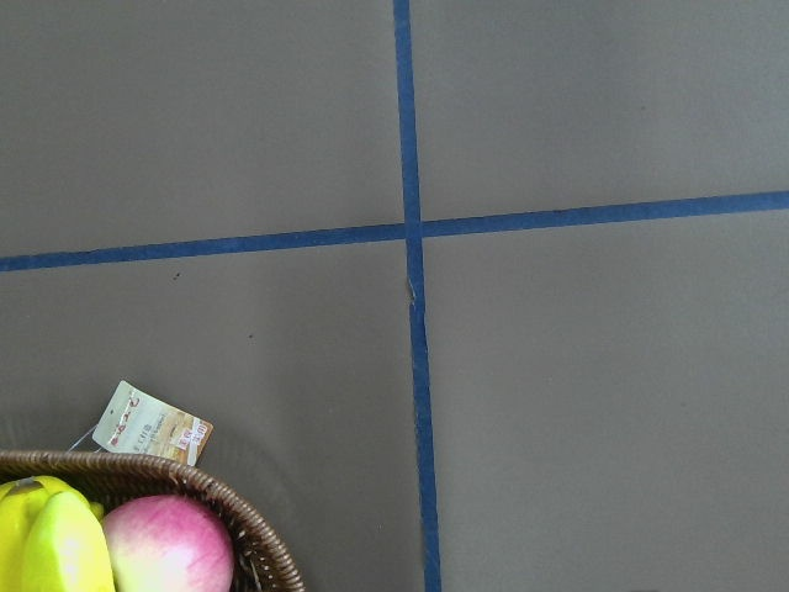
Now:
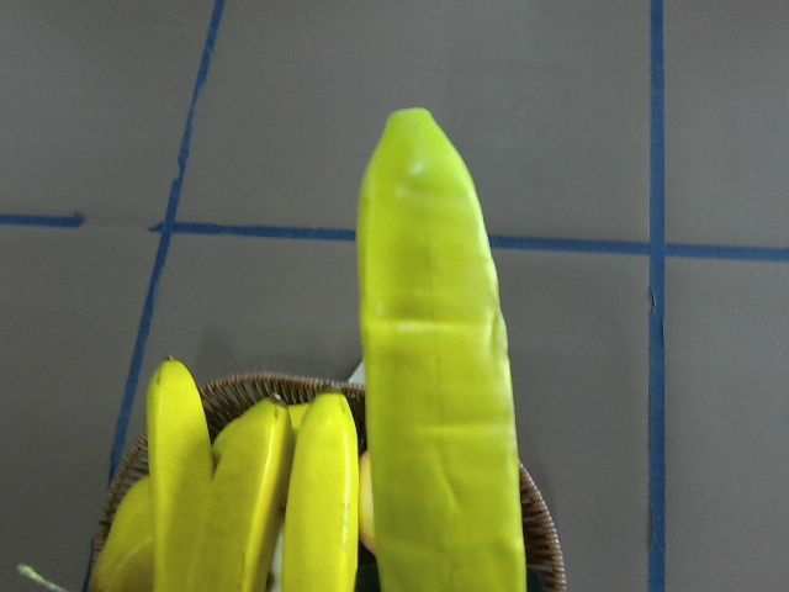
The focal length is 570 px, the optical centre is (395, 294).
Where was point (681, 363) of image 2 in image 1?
[445, 362]
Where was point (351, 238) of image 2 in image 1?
[76, 260]
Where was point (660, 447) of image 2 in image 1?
[429, 458]
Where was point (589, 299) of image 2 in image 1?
[343, 300]
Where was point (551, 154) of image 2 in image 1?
[286, 124]
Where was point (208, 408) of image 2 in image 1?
out of view
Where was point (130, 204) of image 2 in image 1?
out of view
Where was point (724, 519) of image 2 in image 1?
[498, 527]
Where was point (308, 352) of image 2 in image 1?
[51, 401]
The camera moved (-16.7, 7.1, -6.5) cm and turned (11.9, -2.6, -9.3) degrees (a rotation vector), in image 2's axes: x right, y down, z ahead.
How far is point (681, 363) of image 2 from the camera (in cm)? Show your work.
Match in image 1: (445, 362)
Lens distortion: small
With the camera's turn undone = (445, 362) rotated by (-11.9, 2.6, 9.3) degrees = (452, 497)
Disparity in x = 452 - 681 = -229 px
Pixels from centre = 452 - 395 = 57 px
Depth = (focal length · move right - pixels from centre · move ahead) / disparity = (570 · (-16.7) - 57 · (-6.5)) / (-229) = (-9519 - (-370.5)) / (-229) = -9148.5 / (-229) = 39.9 cm
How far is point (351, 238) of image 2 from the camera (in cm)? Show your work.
Match in image 1: (76, 260)
Lens distortion: small
With the camera's turn undone = (76, 260) rotated by (-11.9, 2.6, 9.3) degrees = (109, 330)
Disparity in x = 109 - 351 = -242 px
Pixels from centre = 109 - 395 = -286 px
Depth = (focal length · move right - pixels from centre · move ahead) / disparity = (570 · (-16.7) - (-286) · (-6.5)) / (-242) = (-9519 - 1859) / (-242) = -11378 / (-242) = 47.0 cm
